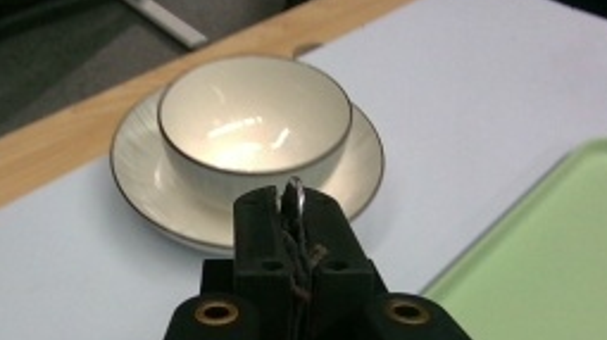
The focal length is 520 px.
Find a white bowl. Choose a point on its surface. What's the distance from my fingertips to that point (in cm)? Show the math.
Where the fingertips would meet: at (277, 248), depth ≈ 11.4 cm
White bowl: at (255, 112), depth ≈ 35.0 cm
Ahead = object depth - fingertip depth = 35.0 - 11.4 = 23.6 cm
Right of the fingertips ≈ 0.6 cm
Down from the fingertips ≈ -7.6 cm
Straight-line distance = √(ahead² + right² + down²) = √(23.6² + 0.6² + (-7.6)²) = 24.8 cm
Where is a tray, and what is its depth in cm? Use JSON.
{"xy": [589, 291], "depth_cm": 30.5}
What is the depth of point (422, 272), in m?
0.317
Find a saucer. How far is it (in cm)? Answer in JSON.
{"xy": [196, 222], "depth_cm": 33.2}
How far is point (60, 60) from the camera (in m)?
1.605
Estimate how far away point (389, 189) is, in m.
0.365
